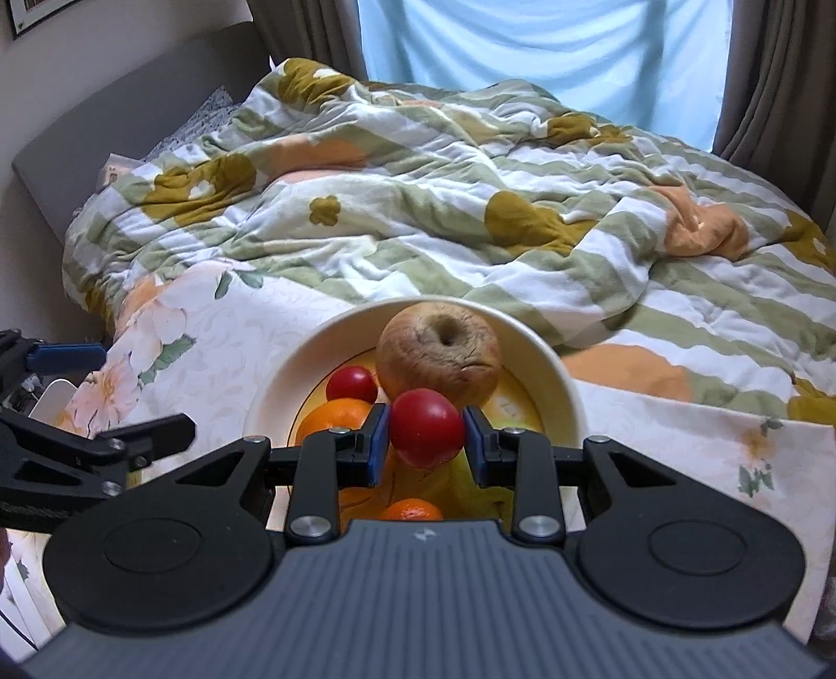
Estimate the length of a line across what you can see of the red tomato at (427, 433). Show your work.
True span ≈ 2.8 cm
Edges: (404, 392), (444, 462)
Span in the image = √((444 - 404)² + (462 - 392)²) = 81 px
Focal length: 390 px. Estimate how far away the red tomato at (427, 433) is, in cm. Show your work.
Depth = focal length × true span / span in the image = 390 × 2.8 / 81 = 13.5 cm
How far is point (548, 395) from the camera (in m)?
0.217
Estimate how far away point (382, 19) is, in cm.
113.8
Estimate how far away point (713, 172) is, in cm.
71.0
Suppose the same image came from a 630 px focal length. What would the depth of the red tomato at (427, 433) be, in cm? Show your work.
Depth = focal length × true span / span in the image = 630 × 2.8 / 81 = 21.8 cm
